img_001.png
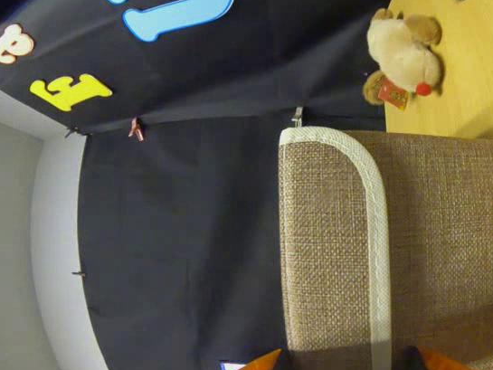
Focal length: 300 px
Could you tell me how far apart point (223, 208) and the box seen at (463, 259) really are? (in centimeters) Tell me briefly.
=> Just about 106.7 cm.
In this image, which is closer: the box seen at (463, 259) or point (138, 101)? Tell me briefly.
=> The box seen at (463, 259).
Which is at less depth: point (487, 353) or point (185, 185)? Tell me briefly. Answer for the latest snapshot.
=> Point (487, 353) is nearer the lens.
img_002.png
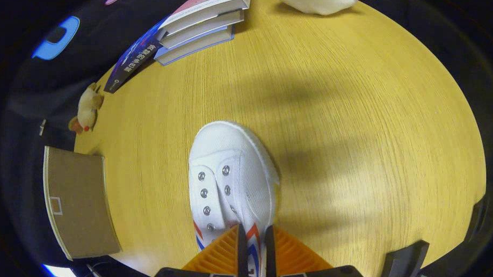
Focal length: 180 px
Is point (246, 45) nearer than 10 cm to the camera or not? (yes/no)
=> No.
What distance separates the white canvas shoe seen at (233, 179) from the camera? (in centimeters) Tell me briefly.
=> 14.4 cm or so.
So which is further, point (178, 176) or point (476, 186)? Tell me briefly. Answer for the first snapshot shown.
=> The more distant is point (178, 176).
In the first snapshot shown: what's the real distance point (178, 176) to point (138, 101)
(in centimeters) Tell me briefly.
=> Best guess: 41.8 cm.
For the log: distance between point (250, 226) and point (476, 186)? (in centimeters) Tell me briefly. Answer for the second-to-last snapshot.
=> Around 101.9 cm, point to point.
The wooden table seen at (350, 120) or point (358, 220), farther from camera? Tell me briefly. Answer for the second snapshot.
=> The wooden table seen at (350, 120), it's more distant.
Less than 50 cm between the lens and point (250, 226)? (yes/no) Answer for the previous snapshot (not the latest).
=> No.
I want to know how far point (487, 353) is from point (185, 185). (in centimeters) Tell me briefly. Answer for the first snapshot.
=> Around 119.9 cm, point to point.
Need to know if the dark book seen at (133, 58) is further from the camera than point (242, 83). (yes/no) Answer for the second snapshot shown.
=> Yes.
